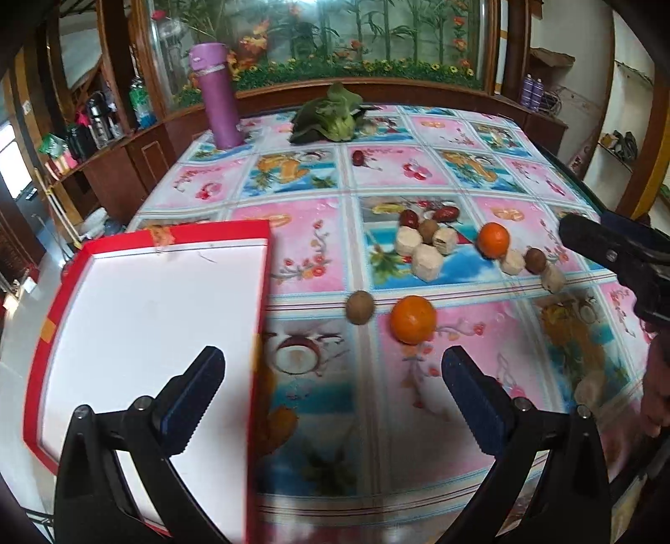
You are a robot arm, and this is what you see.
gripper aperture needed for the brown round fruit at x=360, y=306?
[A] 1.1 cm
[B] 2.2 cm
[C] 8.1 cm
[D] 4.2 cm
B

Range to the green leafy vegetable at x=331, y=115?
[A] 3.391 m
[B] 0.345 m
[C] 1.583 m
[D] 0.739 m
B

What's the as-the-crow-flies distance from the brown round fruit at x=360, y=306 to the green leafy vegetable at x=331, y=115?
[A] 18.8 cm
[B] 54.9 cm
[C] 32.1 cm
C

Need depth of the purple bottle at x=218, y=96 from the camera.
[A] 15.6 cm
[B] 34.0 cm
B

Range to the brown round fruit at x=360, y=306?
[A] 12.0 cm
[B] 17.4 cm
B

